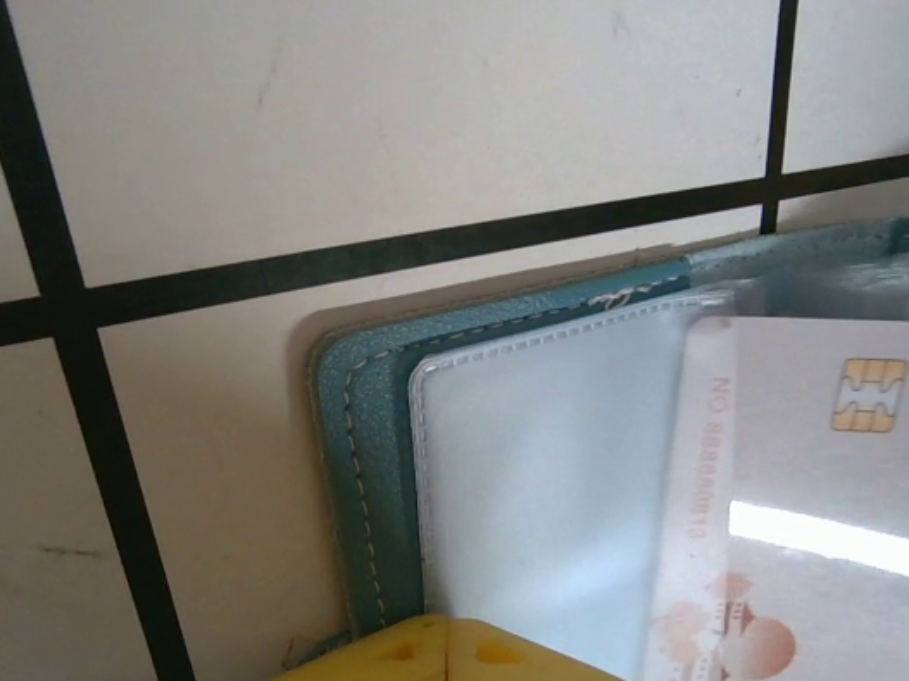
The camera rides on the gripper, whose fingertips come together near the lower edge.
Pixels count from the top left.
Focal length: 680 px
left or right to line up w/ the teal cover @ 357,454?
left
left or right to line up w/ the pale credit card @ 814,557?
right
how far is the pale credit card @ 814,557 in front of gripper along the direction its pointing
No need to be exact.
0.02 m
